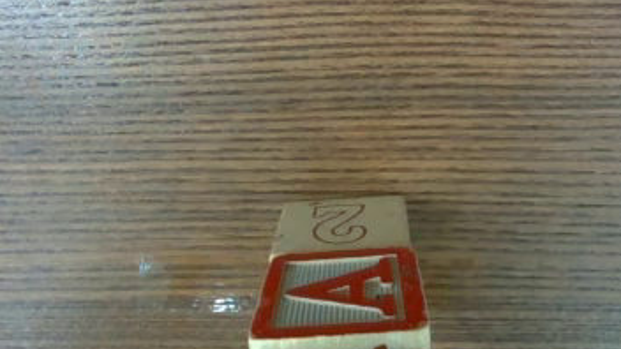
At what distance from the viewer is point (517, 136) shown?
0.451 feet

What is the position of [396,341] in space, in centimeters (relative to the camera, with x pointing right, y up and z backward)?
(1.4, -2.7, -9.0)

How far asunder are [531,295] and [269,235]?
0.243 ft

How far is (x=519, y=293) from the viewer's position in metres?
0.152

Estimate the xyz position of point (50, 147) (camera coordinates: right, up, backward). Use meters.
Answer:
(-0.064, 0.006, -0.148)

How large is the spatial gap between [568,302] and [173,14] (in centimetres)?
12.6

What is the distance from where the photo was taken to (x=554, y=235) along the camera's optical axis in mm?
145

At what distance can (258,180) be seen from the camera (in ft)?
0.481

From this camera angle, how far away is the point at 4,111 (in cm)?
14.6

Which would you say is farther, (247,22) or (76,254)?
(76,254)

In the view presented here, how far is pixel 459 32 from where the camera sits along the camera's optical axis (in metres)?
0.130

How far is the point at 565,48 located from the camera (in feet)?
0.424

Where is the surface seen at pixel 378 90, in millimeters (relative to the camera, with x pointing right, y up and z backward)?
(16, 20, -136)

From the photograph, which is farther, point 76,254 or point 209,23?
point 76,254

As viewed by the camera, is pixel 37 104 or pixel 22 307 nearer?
pixel 37 104

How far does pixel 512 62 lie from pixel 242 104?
64 mm

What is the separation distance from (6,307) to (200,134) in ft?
0.261

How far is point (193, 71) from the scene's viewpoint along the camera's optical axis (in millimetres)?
139

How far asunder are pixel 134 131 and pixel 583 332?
133 millimetres

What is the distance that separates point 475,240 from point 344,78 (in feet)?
0.179

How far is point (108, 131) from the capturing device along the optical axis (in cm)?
14.6
